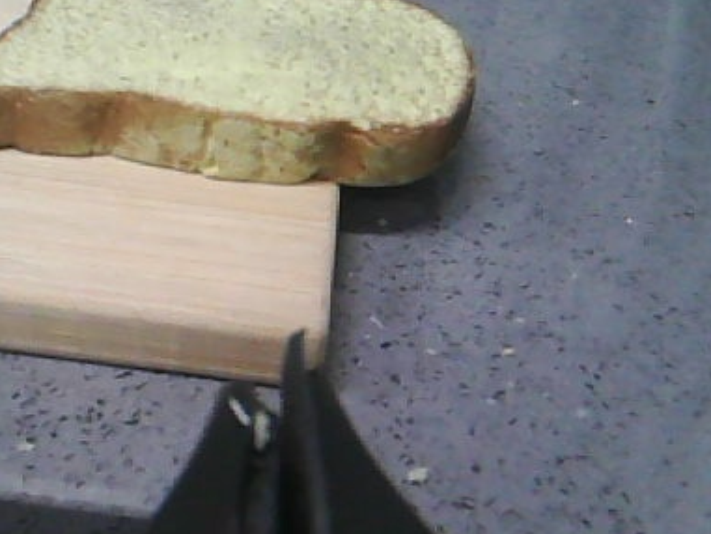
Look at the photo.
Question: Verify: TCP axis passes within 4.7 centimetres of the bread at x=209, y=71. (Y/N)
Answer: Y

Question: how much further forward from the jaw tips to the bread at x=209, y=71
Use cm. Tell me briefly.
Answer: Roughly 16.7 centimetres ahead of the tips.

